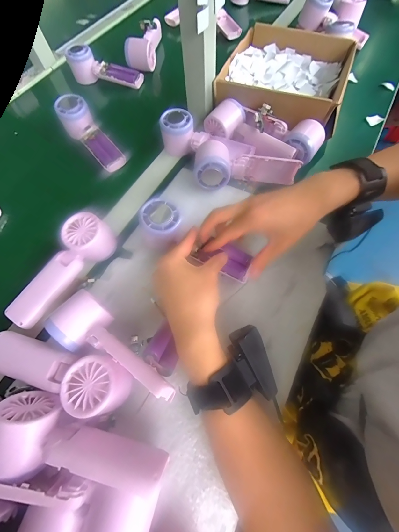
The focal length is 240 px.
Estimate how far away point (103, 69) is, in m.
0.495
